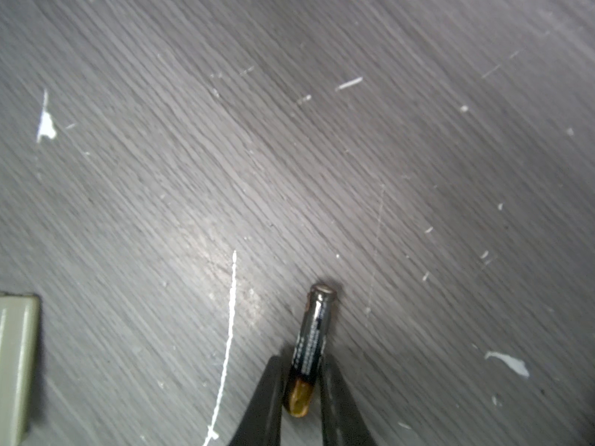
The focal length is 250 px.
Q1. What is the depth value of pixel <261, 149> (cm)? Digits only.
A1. 10.0

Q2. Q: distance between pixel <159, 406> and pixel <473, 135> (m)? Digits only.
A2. 0.159

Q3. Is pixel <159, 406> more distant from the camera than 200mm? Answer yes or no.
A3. No.

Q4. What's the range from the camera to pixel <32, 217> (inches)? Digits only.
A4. 4.4

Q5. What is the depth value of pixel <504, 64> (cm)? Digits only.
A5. 9.0

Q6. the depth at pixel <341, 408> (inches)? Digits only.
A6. 2.6

